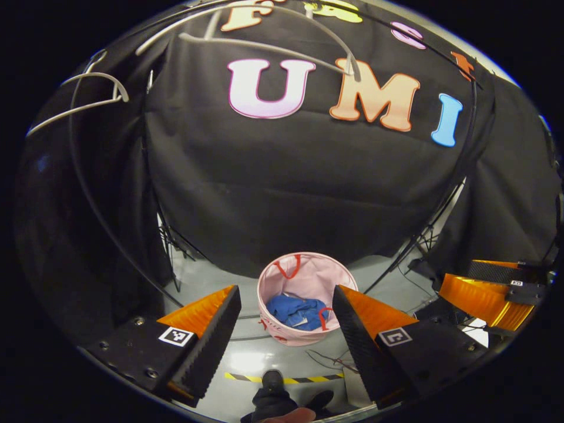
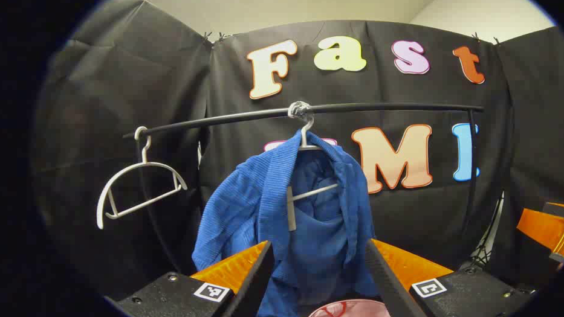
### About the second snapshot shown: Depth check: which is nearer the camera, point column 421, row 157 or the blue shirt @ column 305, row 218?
the blue shirt @ column 305, row 218

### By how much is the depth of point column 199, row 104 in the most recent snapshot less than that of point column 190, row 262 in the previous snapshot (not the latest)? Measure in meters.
0.297 m

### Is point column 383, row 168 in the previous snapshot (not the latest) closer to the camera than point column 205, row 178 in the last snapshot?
yes

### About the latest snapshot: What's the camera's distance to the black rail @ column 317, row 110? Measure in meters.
about 0.329 m

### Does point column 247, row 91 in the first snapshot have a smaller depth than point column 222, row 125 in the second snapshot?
yes

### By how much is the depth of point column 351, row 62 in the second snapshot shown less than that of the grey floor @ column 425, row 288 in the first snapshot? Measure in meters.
0.311 m

